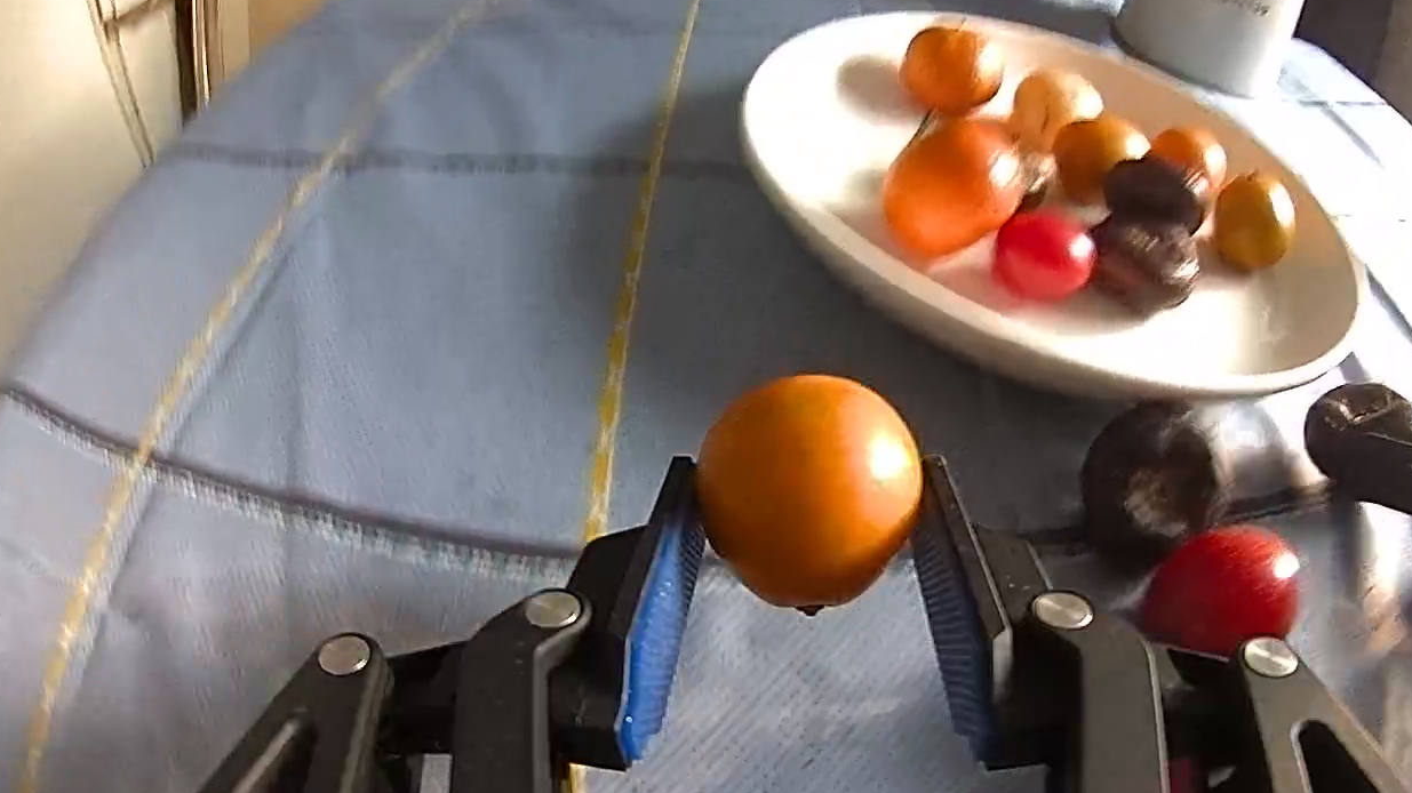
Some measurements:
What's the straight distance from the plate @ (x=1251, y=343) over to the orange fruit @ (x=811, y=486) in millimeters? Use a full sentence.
A straight line from the plate to the orange fruit would be 194mm long.
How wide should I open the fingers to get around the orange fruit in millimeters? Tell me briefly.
The orange fruit measures 36mm across.
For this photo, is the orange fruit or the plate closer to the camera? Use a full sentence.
Of the orange fruit and the plate, the shallower in depth is the orange fruit.
